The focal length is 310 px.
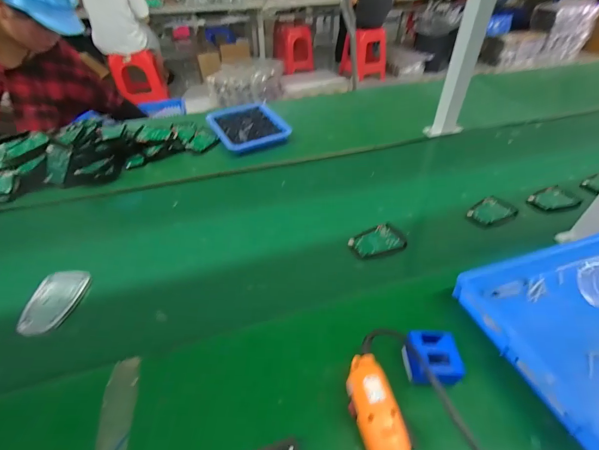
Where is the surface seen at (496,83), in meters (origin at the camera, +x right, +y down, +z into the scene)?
(0.731, -0.528, 1.127)

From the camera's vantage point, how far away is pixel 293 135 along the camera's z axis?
2.675 feet

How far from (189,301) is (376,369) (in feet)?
0.933

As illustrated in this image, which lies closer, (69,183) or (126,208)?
(126,208)

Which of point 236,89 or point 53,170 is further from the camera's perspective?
point 236,89

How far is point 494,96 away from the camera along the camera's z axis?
115.3cm

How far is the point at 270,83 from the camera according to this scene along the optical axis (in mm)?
2547

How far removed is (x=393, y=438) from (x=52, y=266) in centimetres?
69.5

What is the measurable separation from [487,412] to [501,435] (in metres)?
0.026

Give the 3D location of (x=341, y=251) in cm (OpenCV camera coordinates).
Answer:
(7.3, 4.7, 54.0)

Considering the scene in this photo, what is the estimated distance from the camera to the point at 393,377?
0.386 meters

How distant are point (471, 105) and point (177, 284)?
1.278 meters

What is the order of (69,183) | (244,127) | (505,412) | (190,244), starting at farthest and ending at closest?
(244,127), (69,183), (190,244), (505,412)

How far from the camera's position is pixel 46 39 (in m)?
0.878

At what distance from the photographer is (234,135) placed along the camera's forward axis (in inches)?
31.67

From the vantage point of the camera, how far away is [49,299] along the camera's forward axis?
1.513 feet

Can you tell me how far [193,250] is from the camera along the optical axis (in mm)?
538

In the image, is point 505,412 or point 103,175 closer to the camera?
point 505,412

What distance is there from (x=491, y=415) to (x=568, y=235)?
1.182ft

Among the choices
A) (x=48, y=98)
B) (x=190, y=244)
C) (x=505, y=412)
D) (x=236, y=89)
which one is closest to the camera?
(x=505, y=412)

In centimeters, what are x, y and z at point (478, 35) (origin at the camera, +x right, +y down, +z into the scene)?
(40.2, -42.5, 67.9)

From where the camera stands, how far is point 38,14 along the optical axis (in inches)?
32.84

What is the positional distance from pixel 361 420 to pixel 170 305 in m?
0.304
